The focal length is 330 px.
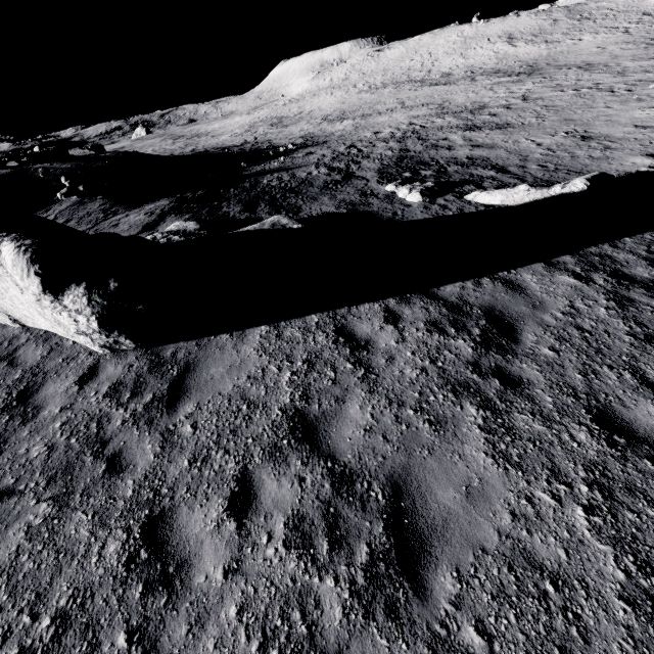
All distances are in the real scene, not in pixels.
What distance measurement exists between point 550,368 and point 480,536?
293 cm

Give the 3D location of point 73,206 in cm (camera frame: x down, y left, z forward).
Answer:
(-544, 1151, 1483)

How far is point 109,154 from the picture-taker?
2156 centimetres

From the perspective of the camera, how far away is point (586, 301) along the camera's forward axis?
6.23m

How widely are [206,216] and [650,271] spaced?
13.6 meters

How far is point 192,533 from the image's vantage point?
3.78 metres

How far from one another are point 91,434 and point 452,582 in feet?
17.2

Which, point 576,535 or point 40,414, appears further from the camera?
point 40,414

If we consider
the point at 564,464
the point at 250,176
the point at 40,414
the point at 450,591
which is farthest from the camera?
the point at 250,176

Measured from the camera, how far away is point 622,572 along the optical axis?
10.2 feet

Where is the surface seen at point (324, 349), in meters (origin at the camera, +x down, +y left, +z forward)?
(0.42, 0.05, 5.97)

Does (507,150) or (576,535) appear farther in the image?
(507,150)

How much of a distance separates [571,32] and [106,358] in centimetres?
6942

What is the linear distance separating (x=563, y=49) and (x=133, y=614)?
62715 mm

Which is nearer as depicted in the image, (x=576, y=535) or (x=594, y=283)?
(x=576, y=535)

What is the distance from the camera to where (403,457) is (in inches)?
166

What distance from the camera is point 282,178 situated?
17.6 metres

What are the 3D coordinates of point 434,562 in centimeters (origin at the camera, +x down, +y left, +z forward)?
(239, -109, 331)

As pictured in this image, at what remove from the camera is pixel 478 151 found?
55.2 feet

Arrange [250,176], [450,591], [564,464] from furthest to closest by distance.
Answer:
[250,176]
[564,464]
[450,591]

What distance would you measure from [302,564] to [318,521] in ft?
1.42

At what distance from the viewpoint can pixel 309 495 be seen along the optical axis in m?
3.97

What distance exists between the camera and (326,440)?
14.8 feet
